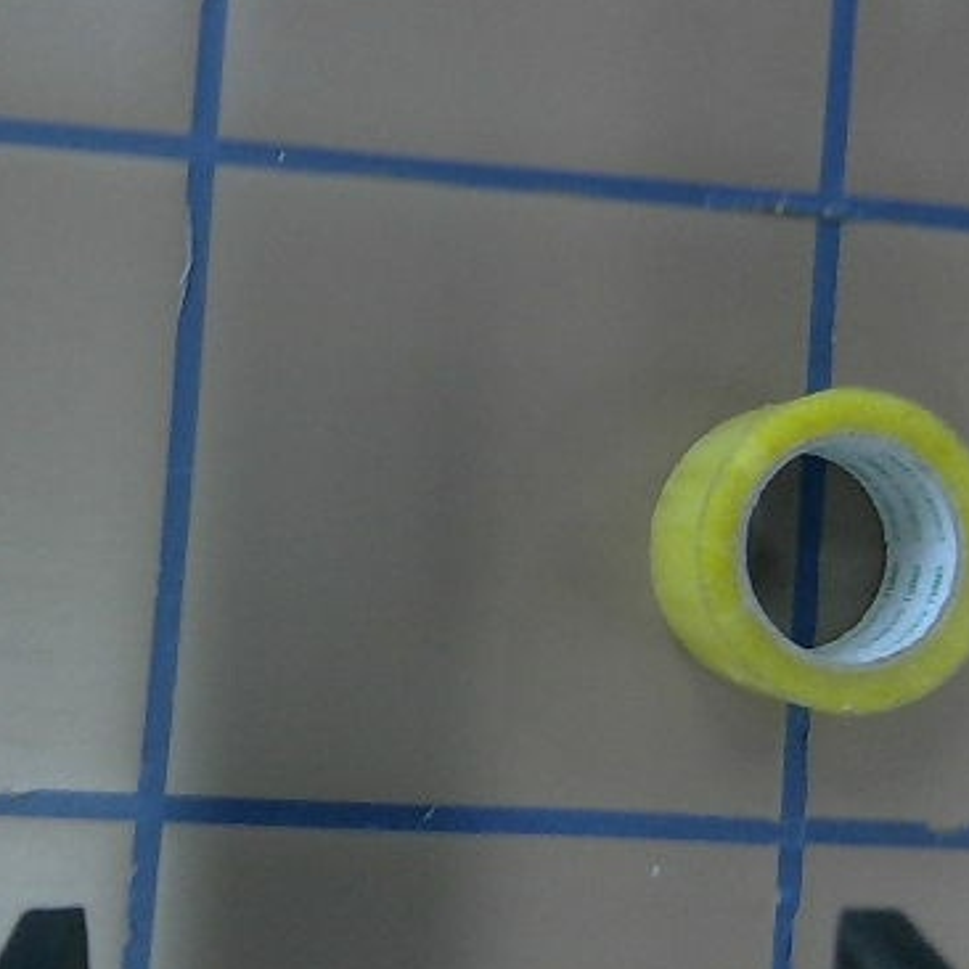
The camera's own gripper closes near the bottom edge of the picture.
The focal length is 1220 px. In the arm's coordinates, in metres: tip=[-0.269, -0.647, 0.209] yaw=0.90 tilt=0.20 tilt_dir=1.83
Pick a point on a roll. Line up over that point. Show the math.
Roll: pixel (922, 626)
Where the gripper would land: (315, 723)
Offset right in the image ≈ 0.185 m
Offset up in the image ≈ 0.028 m
Image right, in the arm's axes = (cos(yaw), sin(yaw)) = (cos(0.90), sin(0.90)) = (0.622, 0.783)
Image up, in the arm's axes = (-sin(yaw), cos(yaw)) = (-0.783, 0.622)
Move = offset right * image right + offset up * image up = 0.185 * (0.622, 0.783) + 0.028 * (-0.783, 0.622) = (0.093, 0.162) m
Goal = tip + move = (-0.269, -0.647) + (0.093, 0.162) = (-0.176, -0.485) m
Length of the move = sqrt(0.093^2 + 0.162^2) = 0.187 m
Lined up before the move (within 0.02 m)? 0.187 >= 0.02, so no
